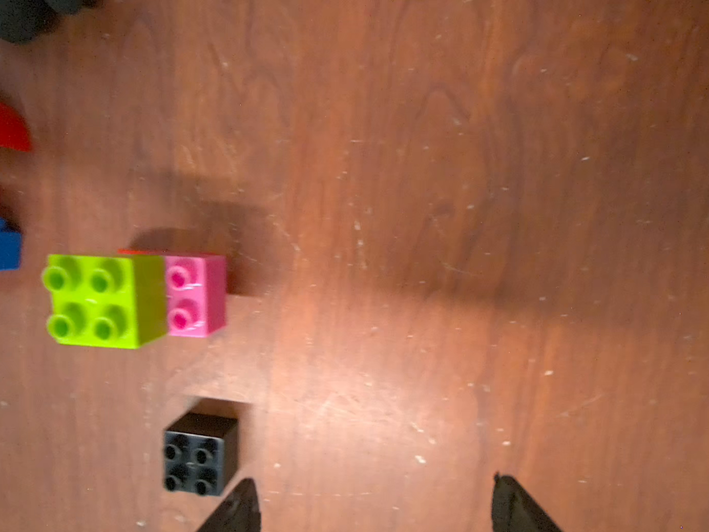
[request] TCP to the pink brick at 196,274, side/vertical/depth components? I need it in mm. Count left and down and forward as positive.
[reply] [77, -33, 70]
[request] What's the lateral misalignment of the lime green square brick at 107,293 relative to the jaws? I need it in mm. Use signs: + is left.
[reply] 98
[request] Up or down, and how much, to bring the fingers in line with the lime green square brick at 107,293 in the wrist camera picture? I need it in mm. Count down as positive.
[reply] -35
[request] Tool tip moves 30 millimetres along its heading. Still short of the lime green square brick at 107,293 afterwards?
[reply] Yep
